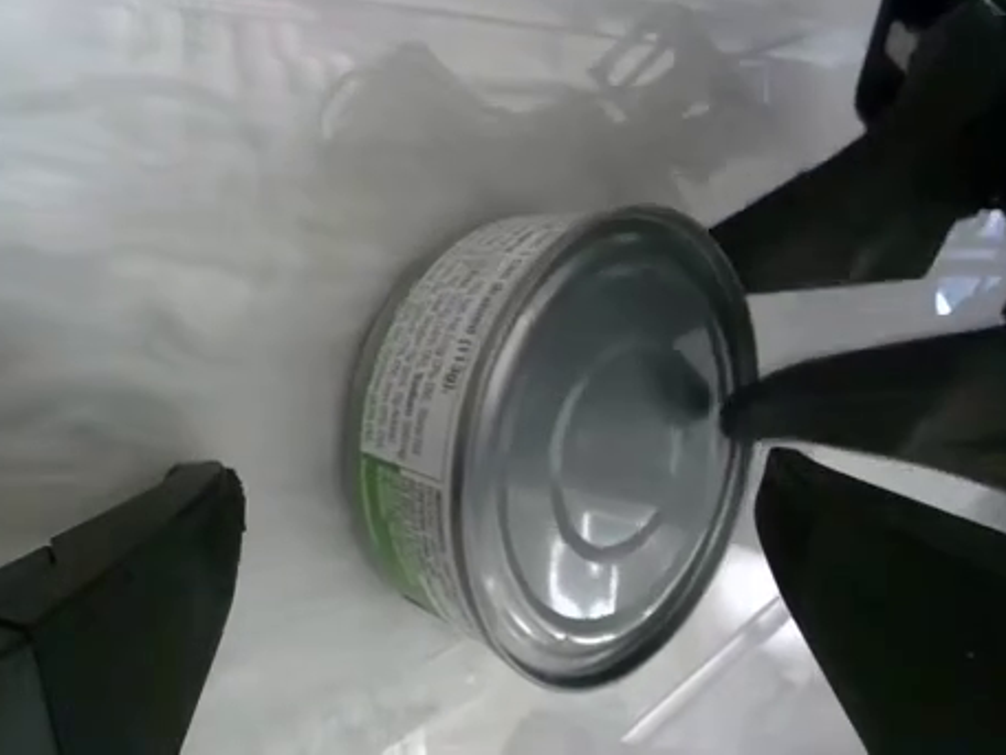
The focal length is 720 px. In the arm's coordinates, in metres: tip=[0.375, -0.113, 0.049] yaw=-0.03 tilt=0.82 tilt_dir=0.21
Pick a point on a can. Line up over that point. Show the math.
Can: pixel (547, 467)
Going straight down, the gripper lands at: (498, 489)
Gap right in the image ≈ 0.011 m
Gap up in the image ≈ 0.001 m
Image right, in the arm's axes = (cos(yaw), sin(yaw)) = (cos(-0.03), sin(-0.03)) = (1.000, -0.030)
Image up, in the arm's axes = (-sin(yaw), cos(yaw)) = (0.030, 1.000)
Move = gap right × image right + gap up × image up = 0.011 × (1.000, -0.030) + 0.001 × (0.030, 1.000) = (0.011, 0.001) m
Target = tip + move = (0.375, -0.113) + (0.011, 0.001) = (0.386, -0.112) m
Length of the move = √(0.011² + 0.001²) = 0.011 m
Lined up already (within 0.02 m)? 0.011 < 0.02, so yes
